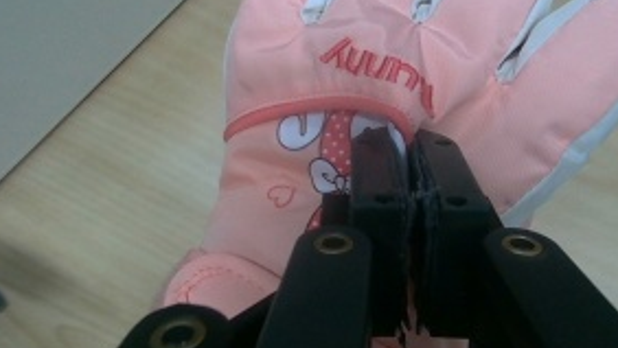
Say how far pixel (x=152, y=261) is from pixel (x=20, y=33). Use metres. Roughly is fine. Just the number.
0.13
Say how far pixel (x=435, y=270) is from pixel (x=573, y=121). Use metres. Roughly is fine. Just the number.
0.07
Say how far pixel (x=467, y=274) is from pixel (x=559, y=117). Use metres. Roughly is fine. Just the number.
0.06
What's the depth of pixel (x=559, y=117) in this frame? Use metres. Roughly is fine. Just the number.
0.12
